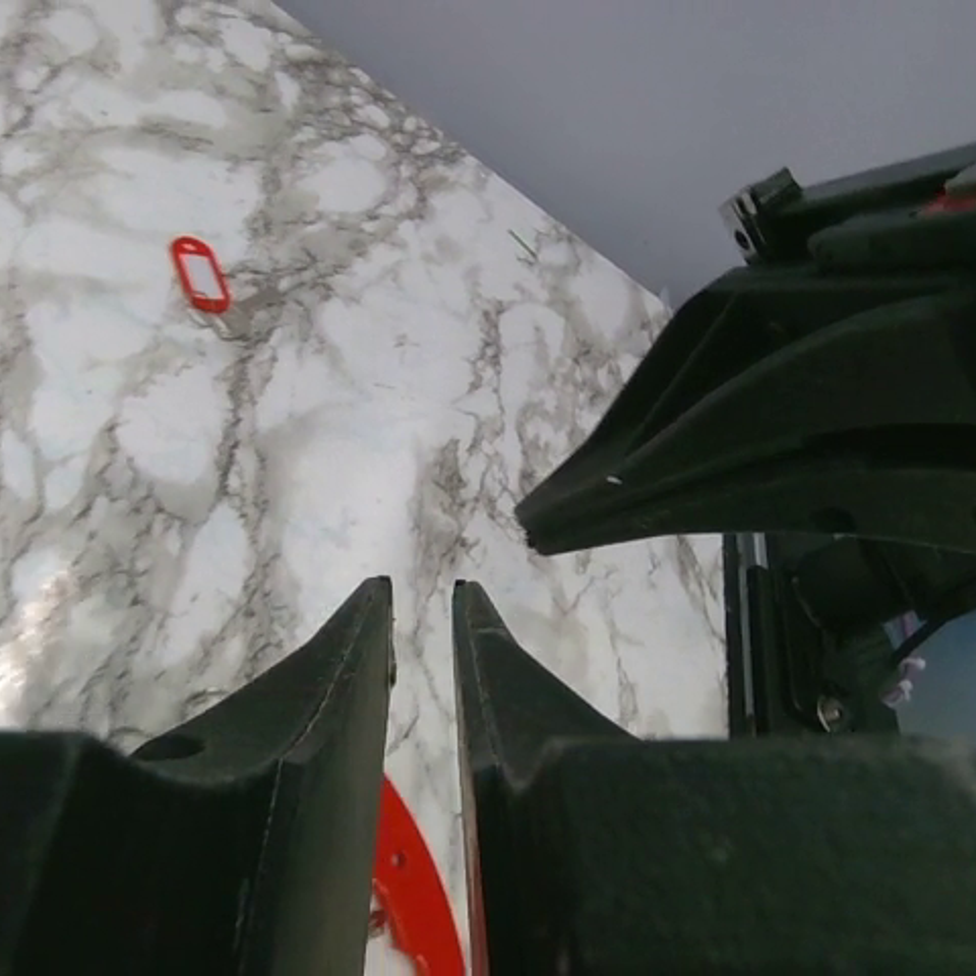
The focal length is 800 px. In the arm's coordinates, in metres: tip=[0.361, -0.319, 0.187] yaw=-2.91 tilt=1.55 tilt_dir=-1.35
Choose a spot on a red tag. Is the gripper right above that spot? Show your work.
Red tag: pixel (202, 283)
Going straight down, the gripper lands at: (169, 827)
Error right in the image ≈ -0.042 m, after correcting for the viewing angle (in raw pixels, the point is right of the landing spot)
Error up in the image ≈ 0.247 m
Image right, in the arm's axes = (cos(yaw), sin(yaw)) = (cos(-2.91), sin(-2.91)) = (-0.973, -0.230)
Image up, in the arm's axes = (-sin(yaw), cos(yaw)) = (0.230, -0.973)
Move = error right × image right + error up × image up = -0.042 × (-0.973, -0.230) + 0.247 × (0.230, -0.973) = (0.098, -0.231) m
Target = tip + move = (0.361, -0.319) + (0.098, -0.231) = (0.459, -0.550) m
Distance to move = √(0.098² + (-0.231)²) = 0.251 m
Lined up (within 0.02 m)? 0.251 ≥ 0.02, so no
